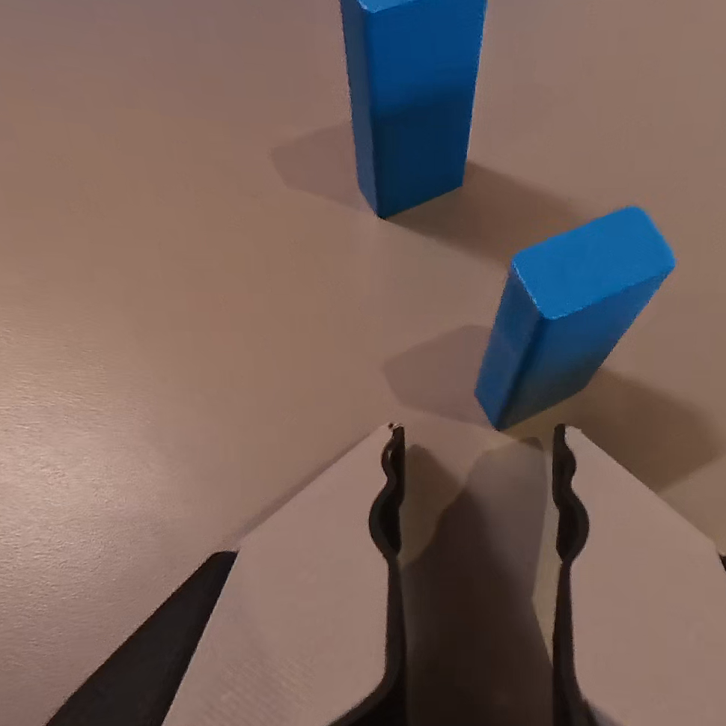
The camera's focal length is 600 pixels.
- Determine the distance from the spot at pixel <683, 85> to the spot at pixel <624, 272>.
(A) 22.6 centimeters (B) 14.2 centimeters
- (B) 14.2 centimeters
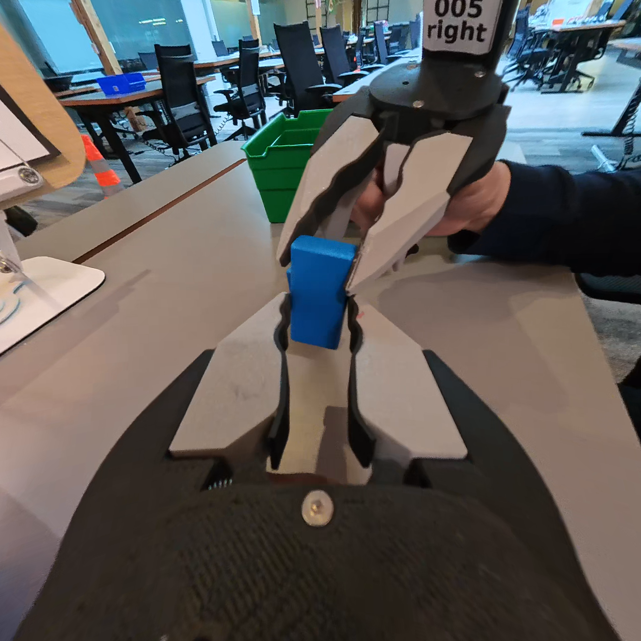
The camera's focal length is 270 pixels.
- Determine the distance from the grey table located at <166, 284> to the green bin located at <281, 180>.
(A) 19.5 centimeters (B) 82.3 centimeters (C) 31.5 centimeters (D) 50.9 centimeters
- (A) 19.5 centimeters
